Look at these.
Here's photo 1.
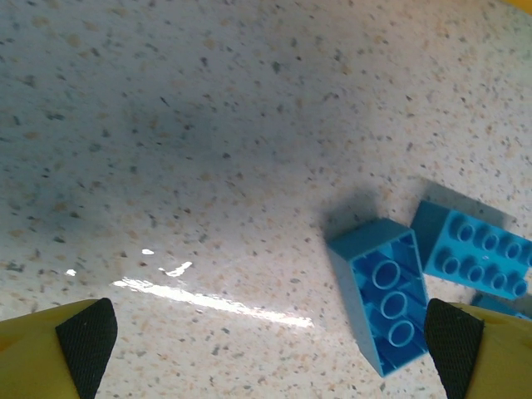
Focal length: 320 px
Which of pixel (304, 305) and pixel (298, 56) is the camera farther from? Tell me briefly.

pixel (304, 305)

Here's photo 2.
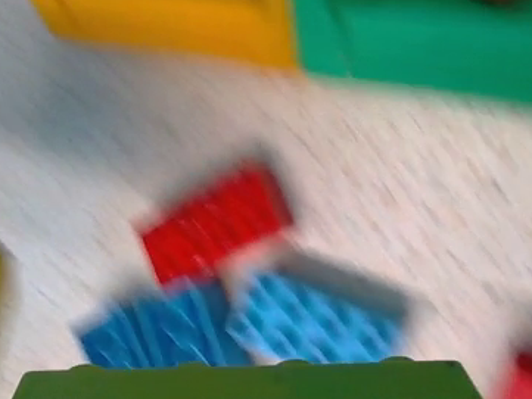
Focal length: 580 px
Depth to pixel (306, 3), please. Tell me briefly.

I'd estimate 181 mm.

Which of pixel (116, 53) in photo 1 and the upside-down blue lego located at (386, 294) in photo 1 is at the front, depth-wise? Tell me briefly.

Pixel (116, 53) in photo 1, it seems.

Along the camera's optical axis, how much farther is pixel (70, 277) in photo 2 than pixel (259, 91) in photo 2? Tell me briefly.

Pixel (70, 277) in photo 2 sits 44 mm further back.

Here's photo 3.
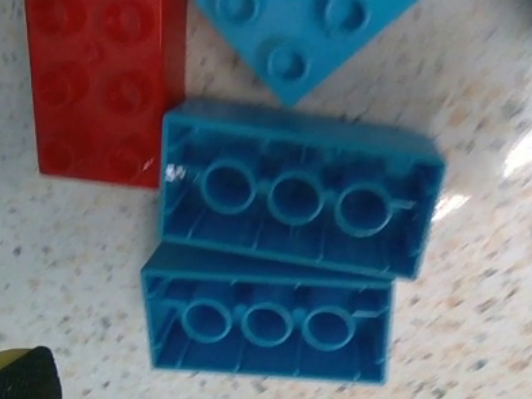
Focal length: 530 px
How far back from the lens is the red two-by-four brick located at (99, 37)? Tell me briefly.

Maybe 118 mm.

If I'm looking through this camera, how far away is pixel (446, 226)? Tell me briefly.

I'd estimate 143 mm.

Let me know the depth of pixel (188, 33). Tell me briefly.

Maybe 133 mm.

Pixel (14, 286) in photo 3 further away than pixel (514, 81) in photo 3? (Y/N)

Y

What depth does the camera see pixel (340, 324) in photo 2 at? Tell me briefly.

Roughly 214 mm from the viewpoint.

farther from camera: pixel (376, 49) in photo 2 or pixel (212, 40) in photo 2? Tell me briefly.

Pixel (212, 40) in photo 2, by depth.

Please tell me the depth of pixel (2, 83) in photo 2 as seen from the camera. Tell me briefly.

I'd estimate 308 mm.

